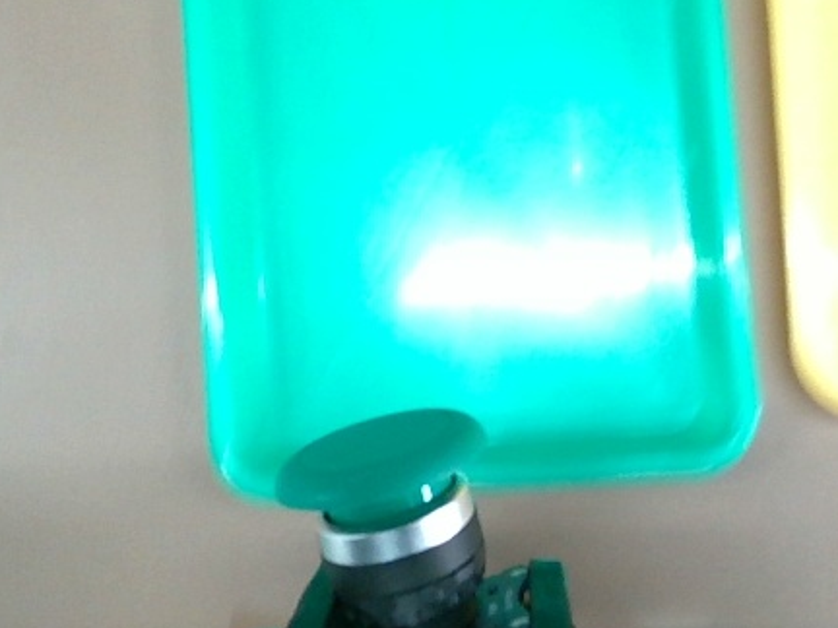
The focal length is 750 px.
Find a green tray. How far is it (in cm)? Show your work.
Location: (452, 117)
Edge pixels: (197, 192), (733, 154)
Apparent size = sqrt((733 - 197)^2 + (192 - 154)^2) = 537 px
Physical size ≈ 24.7 cm
Depth = focal length * physical size / apparent size = 750 * 24.7 / 537 = 34.5 cm
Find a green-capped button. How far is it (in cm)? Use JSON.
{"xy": [379, 456], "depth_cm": 14.2}
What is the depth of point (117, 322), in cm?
37.9
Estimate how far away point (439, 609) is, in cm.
12.9
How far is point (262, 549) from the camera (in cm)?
37.0
